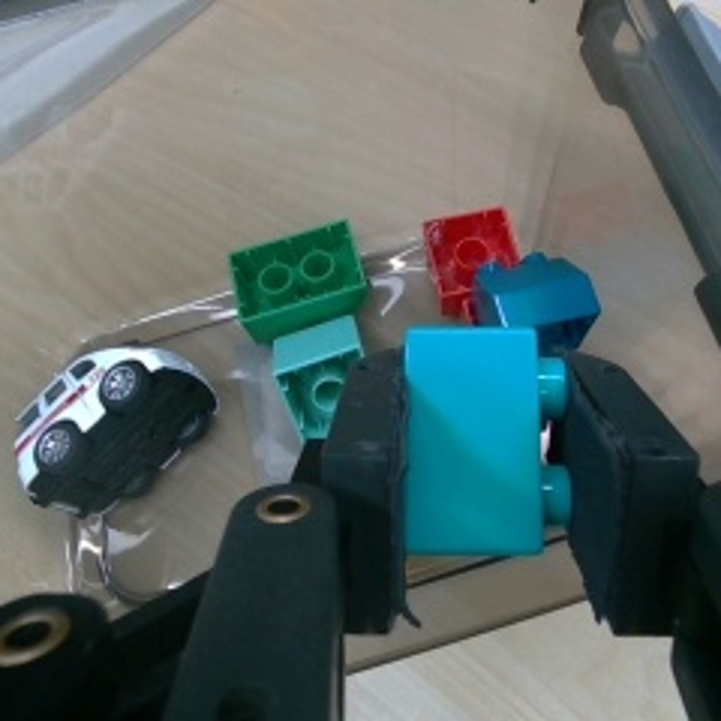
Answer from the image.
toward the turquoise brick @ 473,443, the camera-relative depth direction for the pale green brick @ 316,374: closer
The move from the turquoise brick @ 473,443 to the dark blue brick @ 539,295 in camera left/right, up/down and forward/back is 0.029 m right, 0.032 m up and 0.112 m forward.
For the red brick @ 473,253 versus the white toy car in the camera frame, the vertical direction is up.
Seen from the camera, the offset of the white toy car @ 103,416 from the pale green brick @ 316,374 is 0.065 m left, 0.013 m down and 0.019 m back.
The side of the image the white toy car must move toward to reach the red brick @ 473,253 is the right.
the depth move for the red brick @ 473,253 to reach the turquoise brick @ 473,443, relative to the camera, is closer
